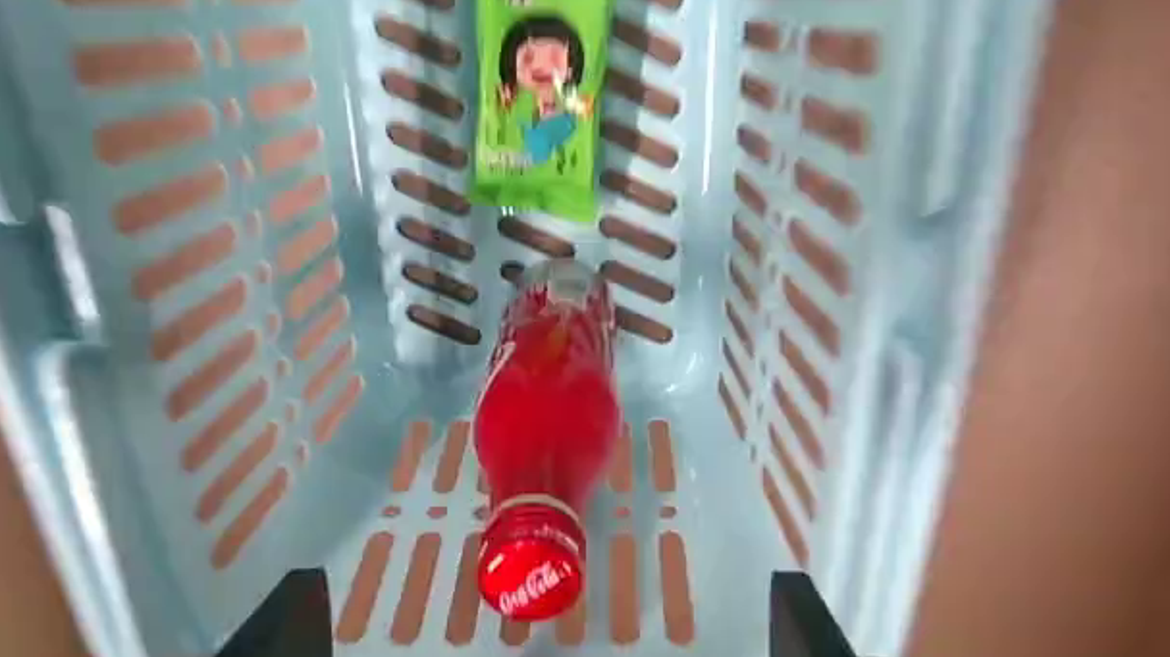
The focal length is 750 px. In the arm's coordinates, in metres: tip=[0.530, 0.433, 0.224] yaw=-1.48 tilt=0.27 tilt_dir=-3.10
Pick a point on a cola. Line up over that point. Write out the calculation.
Cola: pixel (540, 432)
Where the gripper would land: (578, 333)
Offset right in the picture ≈ -0.010 m
Offset up in the picture ≈ -0.012 m
Picture right, in the arm's axes = (cos(yaw), sin(yaw)) = (cos(-1.48), sin(-1.48)) = (0.091, -0.996)
Picture up, in the arm's axes = (-sin(yaw), cos(yaw)) = (0.996, 0.091)
Move = offset right * picture right + offset up * picture up = -0.010 * (0.091, -0.996) + (-0.012) * (0.996, 0.091) = (-0.013, 0.009) m
Target = tip + move = (0.530, 0.433) + (-0.013, 0.009) = (0.517, 0.442) m
Length of the move = sqrt((-0.013)^2 + 0.009^2) = 0.016 m
Lined up before the move (within 0.02 m)? 0.016 < 0.02, so yes
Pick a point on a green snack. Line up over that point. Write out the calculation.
Green snack: pixel (540, 45)
Where the gripper would land: (578, 333)
Offset right in the picture ≈ -0.014 m
Offset up in the picture ≈ 0.098 m
Picture right, in the arm's axes = (cos(yaw), sin(yaw)) = (cos(-1.48), sin(-1.48)) = (0.091, -0.996)
Picture up, in the arm's axes = (-sin(yaw), cos(yaw)) = (0.996, 0.091)
Move = offset right * picture right + offset up * picture up = -0.014 * (0.091, -0.996) + 0.098 * (0.996, 0.091) = (0.096, 0.023) m
Target = tip + move = (0.530, 0.433) + (0.096, 0.023) = (0.626, 0.456) m
Length of the move = sqrt(0.096^2 + 0.023^2) = 0.099 m
Lined up before the move (within 0.02 m)? 0.099 >= 0.02, so no
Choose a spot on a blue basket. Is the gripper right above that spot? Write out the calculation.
Blue basket: pixel (153, 236)
Where the gripper would land: (578, 333)
Offset right in the picture ≈ -0.118 m
Offset up in the picture ≈ 0.053 m
Picture right, in the arm's axes = (cos(yaw), sin(yaw)) = (cos(-1.48), sin(-1.48)) = (0.091, -0.996)
Picture up, in the arm's axes = (-sin(yaw), cos(yaw)) = (0.996, 0.091)
Move = offset right * picture right + offset up * picture up = -0.118 * (0.091, -0.996) + 0.053 * (0.996, 0.091) = (0.042, 0.122) m
Target = tip + move = (0.530, 0.433) + (0.042, 0.122) = (0.572, 0.555) m
Length of the move = sqrt(0.042^2 + 0.122^2) = 0.129 m
Lined up (within 0.02 m)? 0.129 >= 0.02, so no
